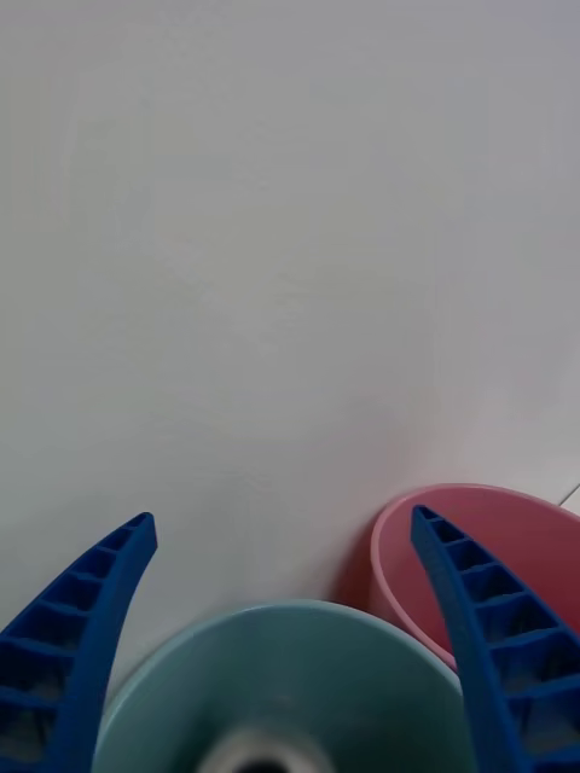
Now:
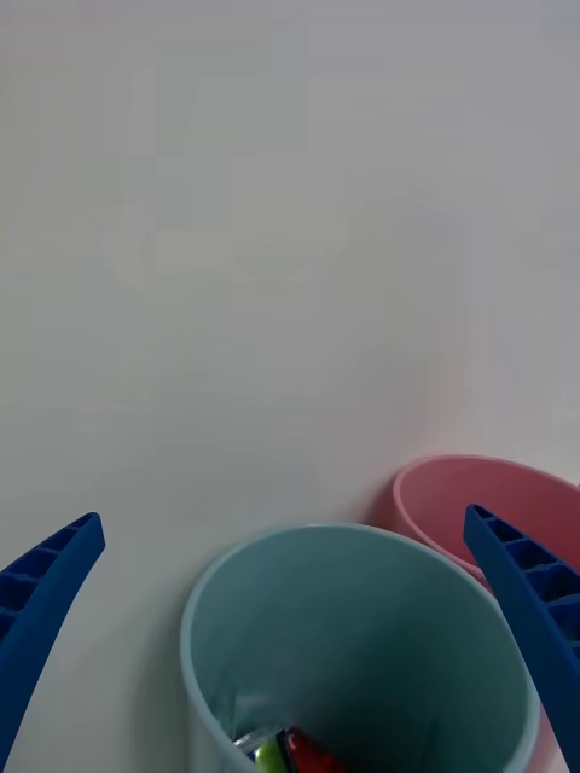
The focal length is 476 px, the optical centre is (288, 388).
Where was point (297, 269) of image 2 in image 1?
[218, 293]
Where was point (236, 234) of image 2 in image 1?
[109, 255]
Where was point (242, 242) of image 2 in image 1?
[121, 265]
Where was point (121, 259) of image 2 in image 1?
out of view
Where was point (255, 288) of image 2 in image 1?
[152, 327]
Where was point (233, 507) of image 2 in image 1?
[154, 603]
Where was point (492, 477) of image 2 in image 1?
[492, 510]
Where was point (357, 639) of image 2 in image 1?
[325, 736]
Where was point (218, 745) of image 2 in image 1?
out of view
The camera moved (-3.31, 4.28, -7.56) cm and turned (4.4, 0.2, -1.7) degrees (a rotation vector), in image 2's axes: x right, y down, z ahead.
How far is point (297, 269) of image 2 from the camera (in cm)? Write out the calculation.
In image 1: (218, 293)
Lens distortion: small
With the camera's turn undone = (218, 293) rotated by (-4.4, -0.2, 1.7) degrees = (219, 328)
Disparity in x = 219 - 297 = -78 px
Pixels from centre = 219 - 288 = -69 px
Depth = (focal length × move right - pixels from centre × move ahead) / disparity = (476 × (-3.31) - (-69) × (-7.56)) / (-78) = (-1575.56 - 521.64) / (-78) = -2097.2 / (-78) = 26.9 cm
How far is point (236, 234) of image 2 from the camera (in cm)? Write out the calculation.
In image 1: (109, 255)
Lens distortion: small
With the camera's turn undone = (109, 255) rotated by (-4.4, -0.2, 1.7) degrees = (114, 288)
Disparity in x = 114 - 236 = -122 px
Pixels from centre = 114 - 288 = -174 px
Depth = (focal length × move right - pixels from centre × move ahead) / disparity = (476 × (-3.31) - (-174) × (-7.56)) / (-122) = (-1575.56 - 1315.44) / (-122) = -2891 / (-122) = 23.7 cm
